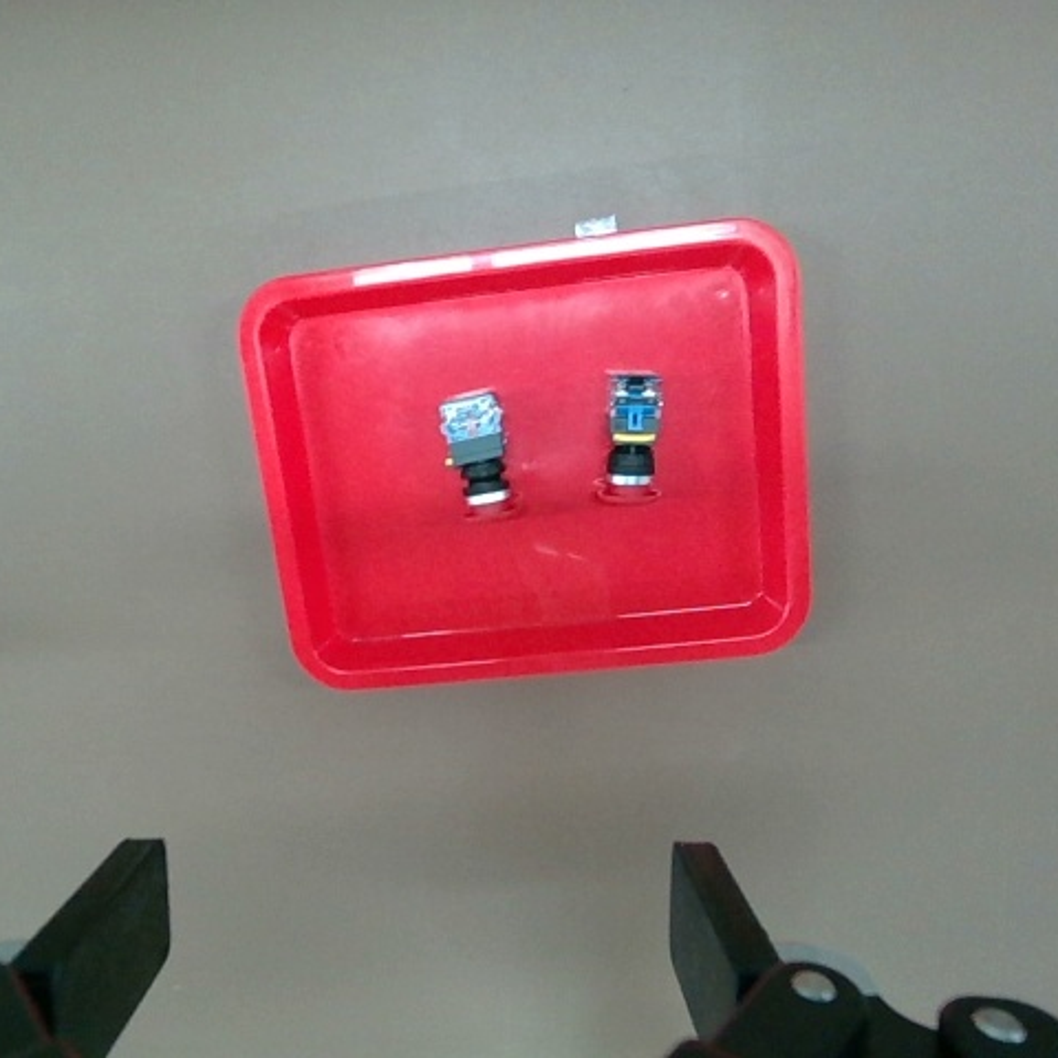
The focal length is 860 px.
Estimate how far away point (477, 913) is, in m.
0.63
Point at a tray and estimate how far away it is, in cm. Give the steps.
Position in the image: (408, 589)
Edge pixels: (265, 494), (803, 429)
Span in the image = √((803 - 265)² + (494 - 429)²) = 542 px
True span ≈ 33.1 cm
Distance = focal length · true span / span in the image = 860 · 33.1 / 542 = 52.5 cm
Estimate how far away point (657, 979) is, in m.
0.63
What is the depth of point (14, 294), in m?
0.55
